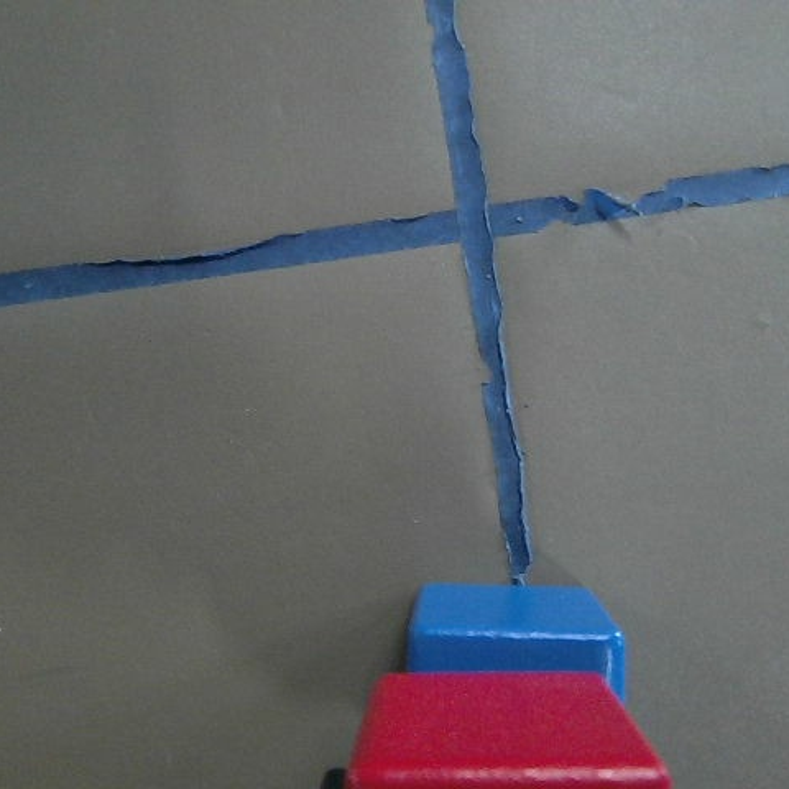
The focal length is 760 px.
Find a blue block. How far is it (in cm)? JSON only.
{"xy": [515, 632], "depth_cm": 17.8}
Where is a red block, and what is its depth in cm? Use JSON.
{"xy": [498, 730], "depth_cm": 13.8}
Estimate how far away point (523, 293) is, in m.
0.227
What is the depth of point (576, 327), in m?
0.227
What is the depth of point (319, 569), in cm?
22.4
